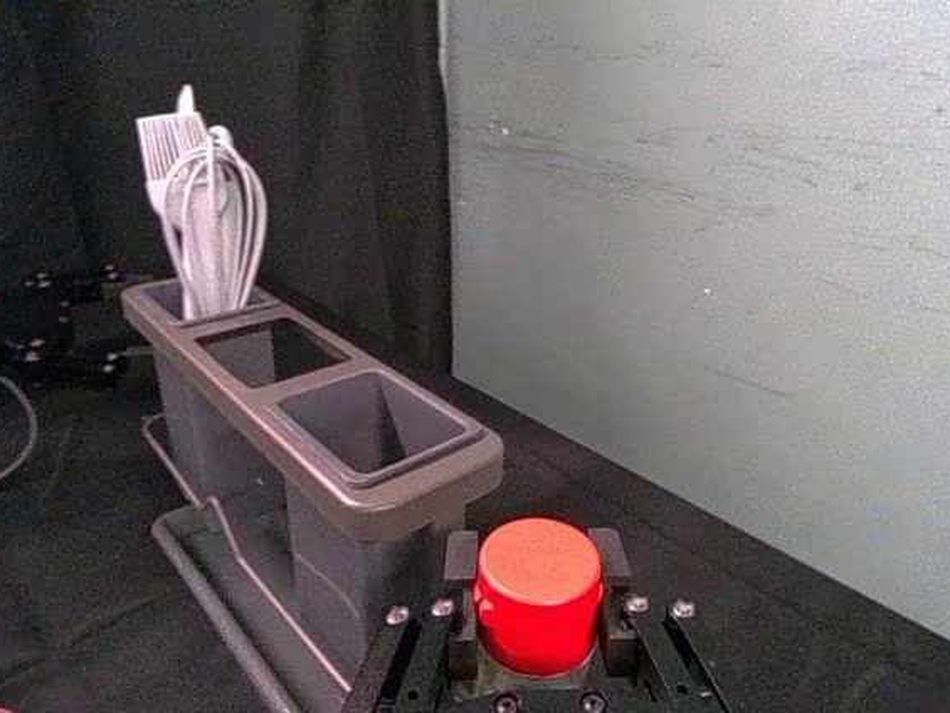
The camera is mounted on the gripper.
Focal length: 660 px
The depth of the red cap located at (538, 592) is 13.3 centimetres.
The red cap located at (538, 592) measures 2.7 centimetres across.
